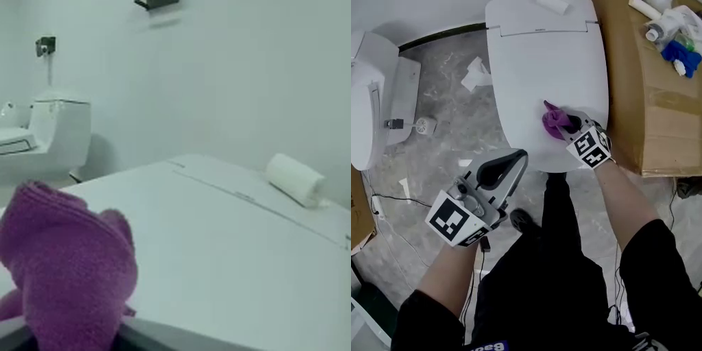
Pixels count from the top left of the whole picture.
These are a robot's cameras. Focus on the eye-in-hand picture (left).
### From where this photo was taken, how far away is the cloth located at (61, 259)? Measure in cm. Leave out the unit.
7.0

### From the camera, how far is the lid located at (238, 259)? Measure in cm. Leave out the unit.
21.8

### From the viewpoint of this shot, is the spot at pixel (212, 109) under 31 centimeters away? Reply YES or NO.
NO

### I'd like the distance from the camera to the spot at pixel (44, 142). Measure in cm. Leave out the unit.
83.9

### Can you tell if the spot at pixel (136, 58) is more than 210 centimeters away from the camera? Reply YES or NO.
NO

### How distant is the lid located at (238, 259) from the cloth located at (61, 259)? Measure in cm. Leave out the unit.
18.9

